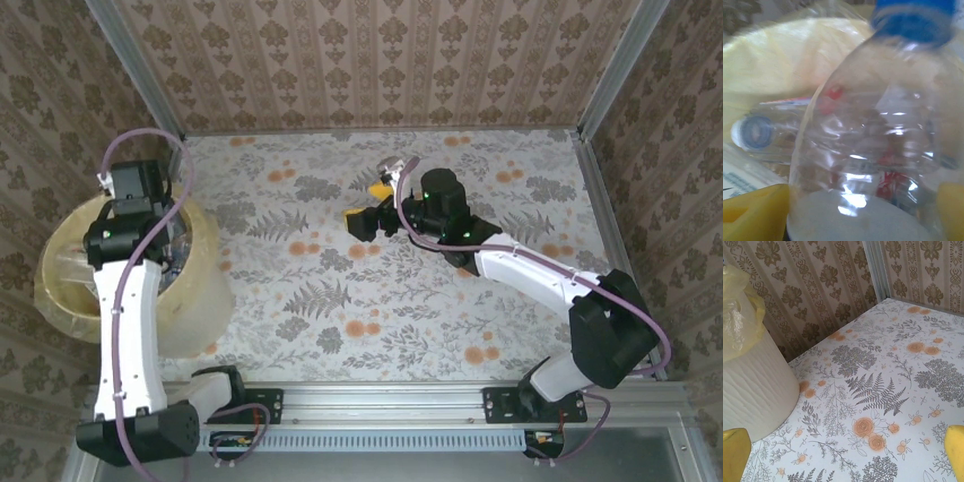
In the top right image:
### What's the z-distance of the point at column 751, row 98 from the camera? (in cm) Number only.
17.8

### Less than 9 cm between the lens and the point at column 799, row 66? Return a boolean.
false

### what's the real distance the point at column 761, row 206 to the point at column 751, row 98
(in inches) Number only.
5.1

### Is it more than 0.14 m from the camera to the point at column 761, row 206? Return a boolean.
false

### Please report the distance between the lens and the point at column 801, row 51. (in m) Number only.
0.143

